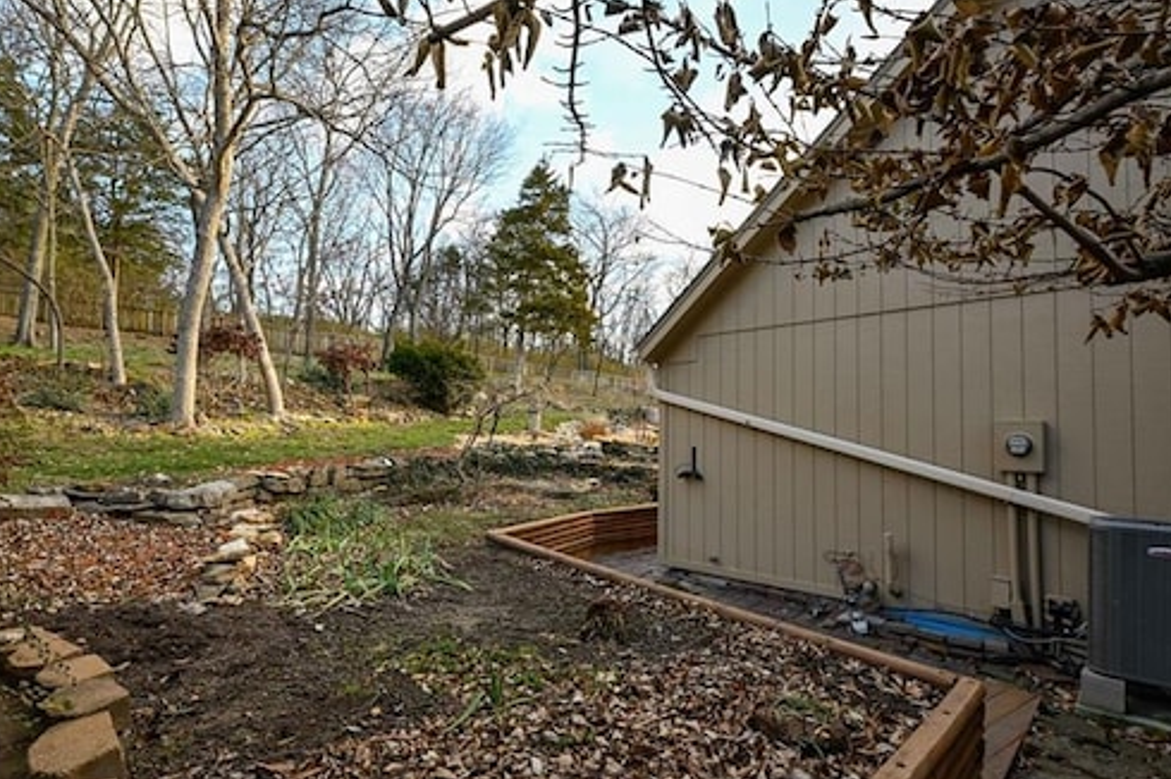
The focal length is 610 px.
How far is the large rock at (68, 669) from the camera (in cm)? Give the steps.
Edges: (35, 681), (107, 662)
Actual size: about 28.8 cm
Size in the image = sqrt((107 - 35)^2 + (681 - 662)^2) = 74 px
Depth = focal length * actual size / size in the image = 610 * 28.8 / 74 = 237.4 cm
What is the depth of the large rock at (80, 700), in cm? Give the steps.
Edges: (42, 702), (130, 705)
Actual size: about 32.1 cm
Size in the image = sqrt((130 - 42)^2 + (705 - 702)^2) = 88 px
Depth = focal length * actual size / size in the image = 610 * 32.1 / 88 = 222.5 cm
